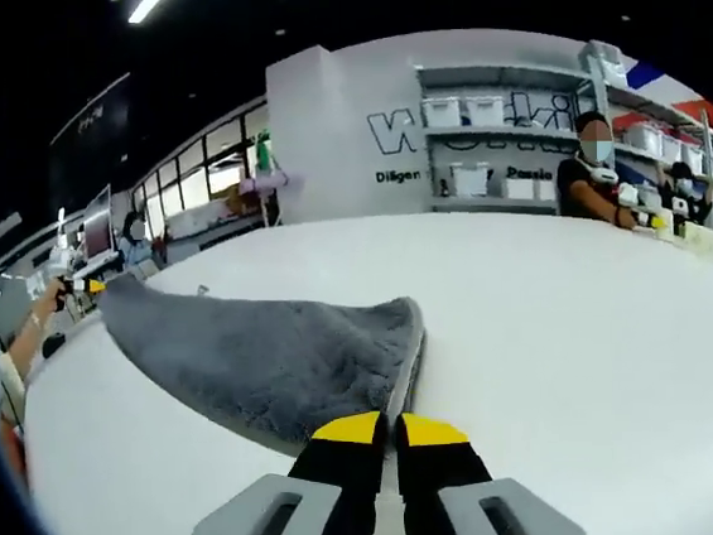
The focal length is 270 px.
* **the spot at (356, 144) range from camera:** 257 centimeters
* **the spot at (452, 193) range from camera:** 210 centimeters
* **the spot at (592, 236) range from camera:** 47 centimeters
* **the spot at (357, 150) range from camera:** 258 centimeters
* **the spot at (560, 347) range from camera:** 17 centimeters
